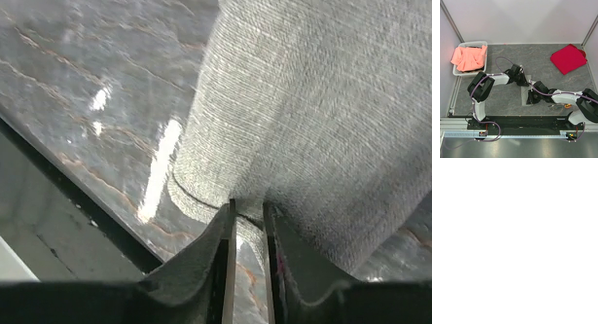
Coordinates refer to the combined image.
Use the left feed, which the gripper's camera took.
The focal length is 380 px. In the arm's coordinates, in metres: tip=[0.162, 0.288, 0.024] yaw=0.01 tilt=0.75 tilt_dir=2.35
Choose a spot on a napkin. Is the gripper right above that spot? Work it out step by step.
Napkin: at (364, 83)
Spot straight below the gripper: (261, 205)
Offset right in the image ≈ 0.037 m
Offset up in the image ≈ 0.053 m
Image right, in the arm's axes = (cos(yaw), sin(yaw)) = (cos(0.01), sin(0.01)) = (1.000, 0.010)
Image up, in the arm's axes = (-sin(yaw), cos(yaw)) = (-0.010, 1.000)
Move = offset right · image right + offset up · image up = 0.037 · (1.000, 0.010) + 0.053 · (-0.010, 1.000) = (0.036, 0.053) m
Target = tip + move = (0.162, 0.288) + (0.036, 0.053) = (0.198, 0.341) m
Length of the move = √(0.036² + 0.053²) = 0.064 m
Lined up (within 0.02 m)? 0.064 ≥ 0.02, so no
